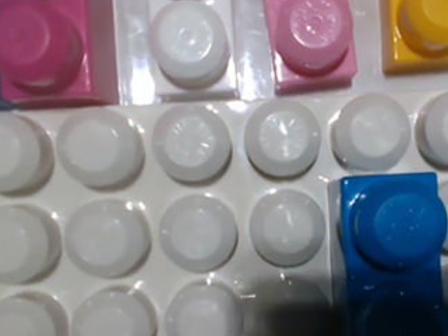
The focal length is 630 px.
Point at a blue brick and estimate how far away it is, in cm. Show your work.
Position in the image: (392, 273)
Endpoints: (344, 280), (441, 274)
Size in pixels = √((441 − 344)² + (280 − 274)²) = 97 px
Physical size ≈ 2.9 cm
Depth = focal length × physical size / size in pixels = 630 × 2.9 / 97 = 18.8 cm
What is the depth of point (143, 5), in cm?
24.7
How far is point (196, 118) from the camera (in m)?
0.220
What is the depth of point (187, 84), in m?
0.225
